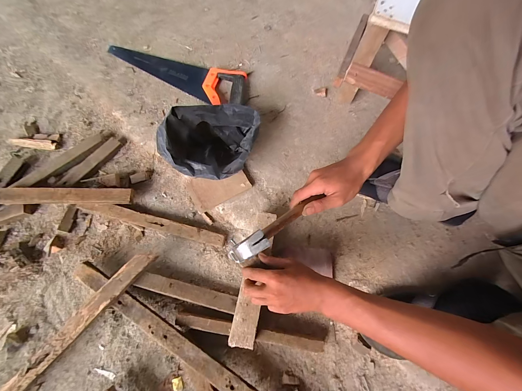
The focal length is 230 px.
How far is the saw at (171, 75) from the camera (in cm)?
62.0
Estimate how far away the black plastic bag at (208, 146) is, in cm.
49.8
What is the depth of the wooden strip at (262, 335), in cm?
44.8
